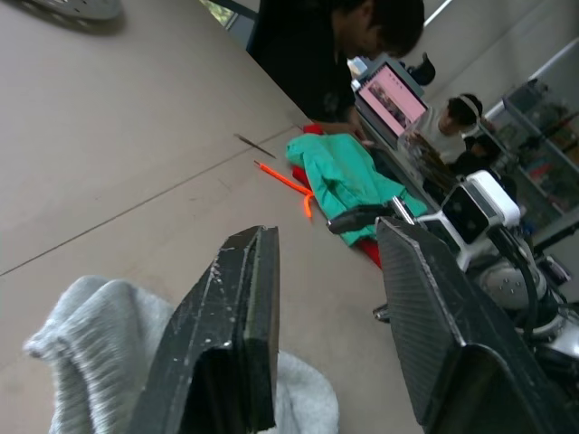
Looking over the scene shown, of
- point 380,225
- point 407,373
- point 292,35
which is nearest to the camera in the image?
point 407,373

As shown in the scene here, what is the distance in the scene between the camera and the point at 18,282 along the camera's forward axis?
17.7 cm

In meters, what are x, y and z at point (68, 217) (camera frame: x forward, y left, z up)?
(0.221, 0.140, -0.002)

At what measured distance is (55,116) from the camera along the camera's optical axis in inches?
10.46

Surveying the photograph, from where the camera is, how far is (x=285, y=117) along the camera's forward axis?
631 millimetres

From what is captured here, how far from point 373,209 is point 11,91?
283mm

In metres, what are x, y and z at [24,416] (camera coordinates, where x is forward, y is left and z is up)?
(0.146, 0.111, -0.084)

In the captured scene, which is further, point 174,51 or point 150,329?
point 174,51

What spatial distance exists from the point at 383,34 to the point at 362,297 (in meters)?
0.83

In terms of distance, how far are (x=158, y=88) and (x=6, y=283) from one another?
0.28 m

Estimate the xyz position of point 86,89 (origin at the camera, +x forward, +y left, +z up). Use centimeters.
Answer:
(31.0, 18.0, 11.1)

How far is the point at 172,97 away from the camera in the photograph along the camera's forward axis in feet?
1.32

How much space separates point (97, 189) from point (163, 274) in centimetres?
7.7

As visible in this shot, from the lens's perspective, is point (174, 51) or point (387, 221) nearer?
point (387, 221)

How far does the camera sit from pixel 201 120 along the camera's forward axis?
41.7 cm

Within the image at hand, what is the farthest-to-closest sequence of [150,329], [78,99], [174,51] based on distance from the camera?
[174,51] > [78,99] > [150,329]

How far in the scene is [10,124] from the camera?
234 mm

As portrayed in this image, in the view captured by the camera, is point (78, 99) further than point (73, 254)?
Yes

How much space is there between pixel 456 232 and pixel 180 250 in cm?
21.8

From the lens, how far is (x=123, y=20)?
0.44 meters

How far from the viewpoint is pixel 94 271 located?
0.21 meters

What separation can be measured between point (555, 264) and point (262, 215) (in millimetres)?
334

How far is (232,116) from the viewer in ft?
1.58
